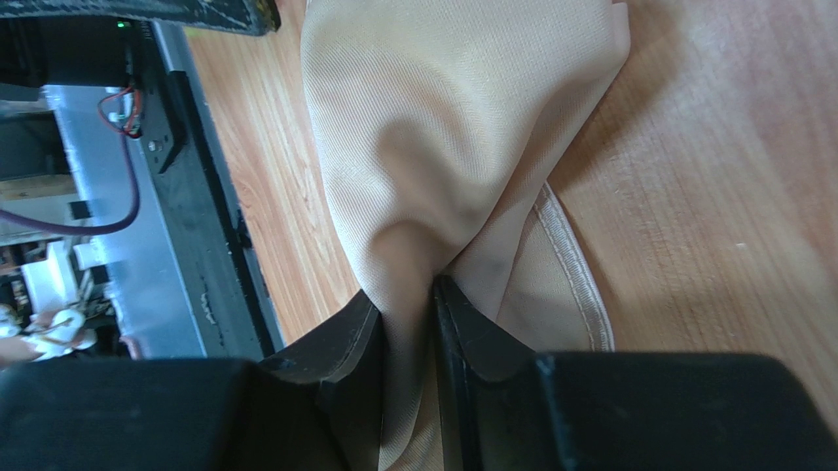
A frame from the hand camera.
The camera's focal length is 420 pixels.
Operator: Gripper aimed at the napkin near 442,128, within 0.04 m?
Robot: Nope
